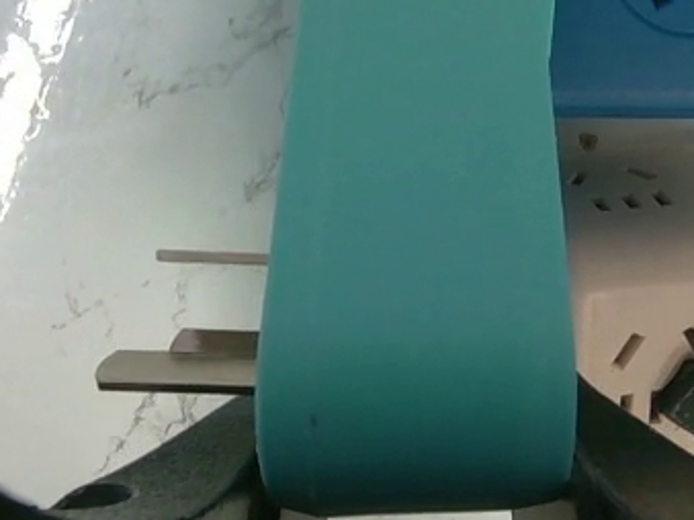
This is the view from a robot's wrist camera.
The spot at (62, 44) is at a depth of 17.1 centimetres.
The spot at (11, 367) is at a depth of 19.9 centimetres.
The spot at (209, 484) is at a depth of 8.1 centimetres.
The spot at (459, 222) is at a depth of 8.8 centimetres.
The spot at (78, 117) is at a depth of 17.8 centimetres.
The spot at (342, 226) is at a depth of 8.9 centimetres.
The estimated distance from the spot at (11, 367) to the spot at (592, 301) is 13.7 centimetres.
